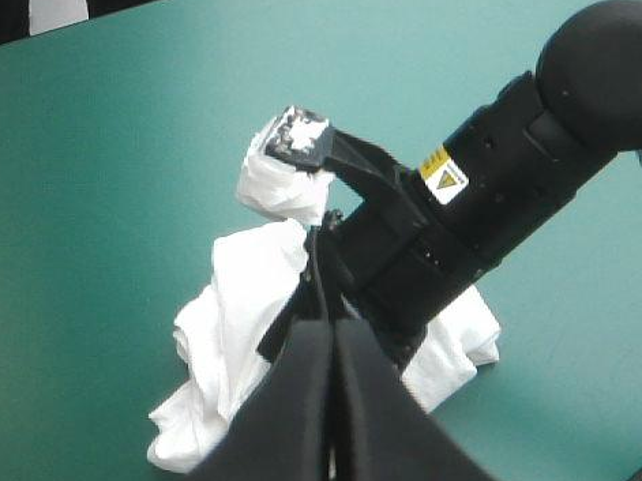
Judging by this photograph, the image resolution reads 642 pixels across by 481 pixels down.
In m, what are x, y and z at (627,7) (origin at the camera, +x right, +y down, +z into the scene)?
(0.129, -0.098, 0.277)

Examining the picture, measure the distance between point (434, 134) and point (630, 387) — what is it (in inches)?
9.65

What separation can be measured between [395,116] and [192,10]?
229 mm

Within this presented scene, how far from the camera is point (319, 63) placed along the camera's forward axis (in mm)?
609

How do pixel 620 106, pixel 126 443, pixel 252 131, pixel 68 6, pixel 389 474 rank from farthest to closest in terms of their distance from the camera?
pixel 68 6
pixel 252 131
pixel 126 443
pixel 620 106
pixel 389 474

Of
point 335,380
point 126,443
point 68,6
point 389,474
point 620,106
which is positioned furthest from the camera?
point 68,6

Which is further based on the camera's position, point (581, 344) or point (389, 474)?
point (581, 344)

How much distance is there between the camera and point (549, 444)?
0.465 metres

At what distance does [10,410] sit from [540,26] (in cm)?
54.5

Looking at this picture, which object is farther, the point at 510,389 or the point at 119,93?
the point at 119,93

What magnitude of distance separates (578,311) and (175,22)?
440 mm

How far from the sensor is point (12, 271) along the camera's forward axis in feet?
1.740

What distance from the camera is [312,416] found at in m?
0.087

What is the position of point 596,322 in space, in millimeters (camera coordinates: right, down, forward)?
(201, 59, 499)

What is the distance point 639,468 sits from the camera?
1.499 feet

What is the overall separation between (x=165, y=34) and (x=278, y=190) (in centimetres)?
37.4

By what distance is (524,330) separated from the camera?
1.633ft

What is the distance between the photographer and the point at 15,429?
481 mm

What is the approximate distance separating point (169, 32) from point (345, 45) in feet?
0.549

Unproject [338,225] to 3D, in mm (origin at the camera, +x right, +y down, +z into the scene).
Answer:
(9, -8, 352)

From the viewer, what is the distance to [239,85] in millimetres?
601

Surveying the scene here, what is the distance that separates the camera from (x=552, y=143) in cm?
30.1

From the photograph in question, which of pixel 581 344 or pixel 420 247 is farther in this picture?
pixel 581 344
